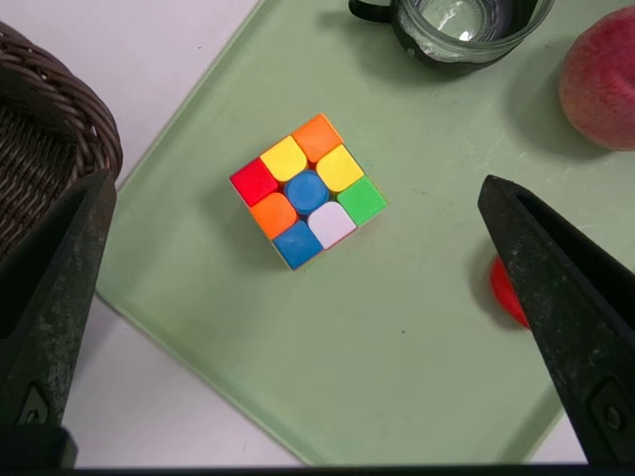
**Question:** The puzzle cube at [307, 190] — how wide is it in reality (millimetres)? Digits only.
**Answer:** 55

